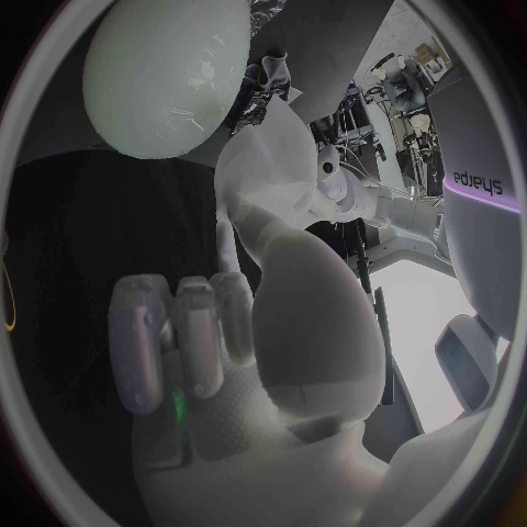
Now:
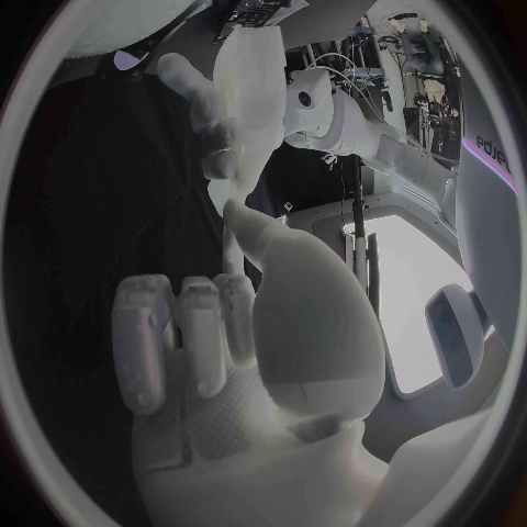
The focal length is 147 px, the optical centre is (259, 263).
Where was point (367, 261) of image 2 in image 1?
[375, 316]
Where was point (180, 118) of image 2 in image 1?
[198, 191]
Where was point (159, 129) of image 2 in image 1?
[180, 200]
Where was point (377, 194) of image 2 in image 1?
[383, 243]
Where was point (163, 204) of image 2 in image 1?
[181, 271]
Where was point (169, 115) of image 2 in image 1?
[189, 189]
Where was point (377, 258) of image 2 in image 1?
[384, 311]
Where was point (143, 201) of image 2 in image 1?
[164, 266]
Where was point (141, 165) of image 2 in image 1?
[163, 232]
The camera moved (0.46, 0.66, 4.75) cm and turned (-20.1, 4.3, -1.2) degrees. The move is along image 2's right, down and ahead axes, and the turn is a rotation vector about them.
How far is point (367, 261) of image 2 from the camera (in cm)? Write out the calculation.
Match in image 1: (375, 316)
Lens distortion: too large to triangulate
Estimated depth: about 49.8 cm
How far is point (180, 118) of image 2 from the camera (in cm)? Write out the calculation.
Match in image 1: (198, 191)
Lens distortion: too large to triangulate
Estimated depth: about 61.3 cm
